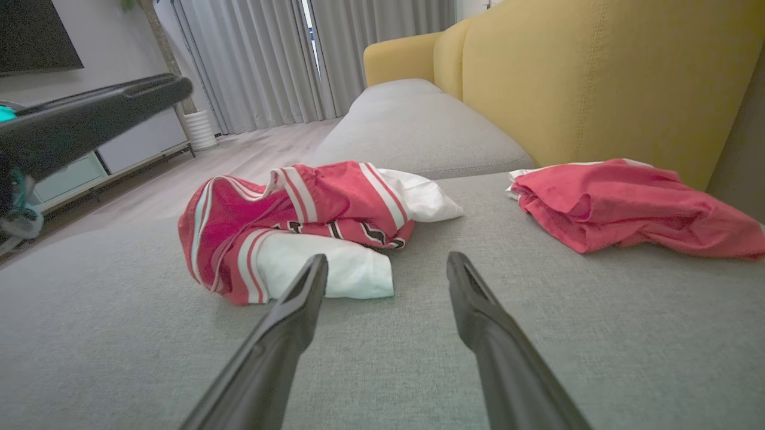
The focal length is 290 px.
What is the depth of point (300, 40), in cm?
323.6
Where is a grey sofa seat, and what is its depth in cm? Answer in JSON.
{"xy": [410, 130], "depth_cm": 78.1}
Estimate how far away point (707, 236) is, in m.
0.218
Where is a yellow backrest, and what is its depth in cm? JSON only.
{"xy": [606, 79], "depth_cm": 47.1}
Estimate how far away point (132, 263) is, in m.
0.348
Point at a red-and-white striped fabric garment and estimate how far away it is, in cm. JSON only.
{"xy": [333, 200], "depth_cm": 24.8}
